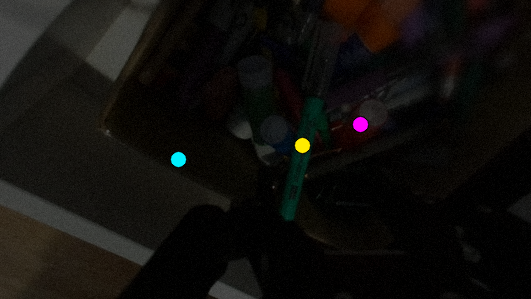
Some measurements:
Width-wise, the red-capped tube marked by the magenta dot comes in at 2 cm.
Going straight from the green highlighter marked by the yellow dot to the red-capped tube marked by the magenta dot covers 4 cm.
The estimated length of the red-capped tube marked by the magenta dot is 4 cm.
